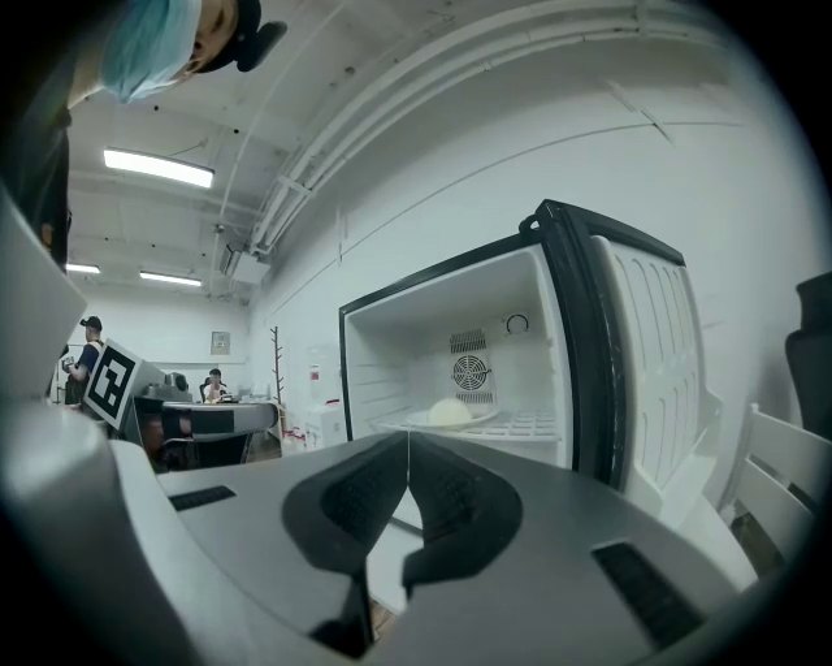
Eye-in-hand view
What's the round fan grille seen at column 469, row 371's width?
[1] 49 millimeters
[2] 78 millimeters
[3] 31 millimeters
2
I'd like the distance from the camera to the round fan grille seen at column 469, row 371.
[1] 224 millimeters
[2] 115 millimeters
[3] 436 millimeters
3
